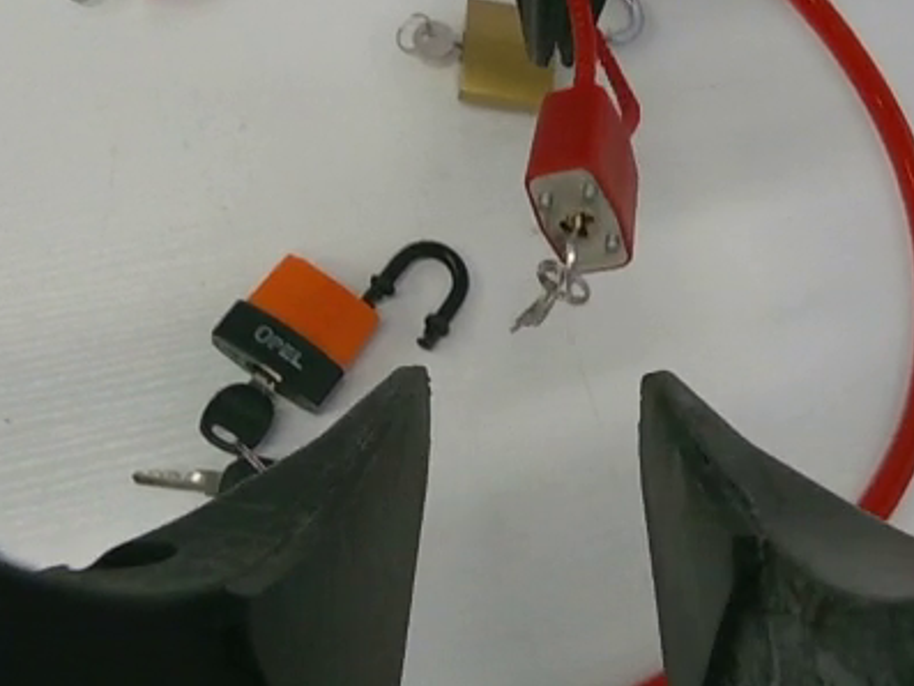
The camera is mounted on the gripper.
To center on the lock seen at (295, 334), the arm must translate left.
